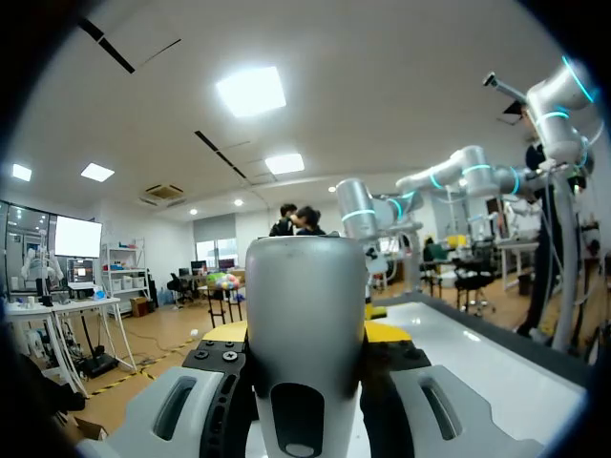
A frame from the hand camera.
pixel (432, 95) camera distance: 1.68 m
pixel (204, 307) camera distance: 3.97 m
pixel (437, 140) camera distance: 2.72 m
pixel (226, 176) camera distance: 3.44 m
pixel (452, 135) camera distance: 2.48 m
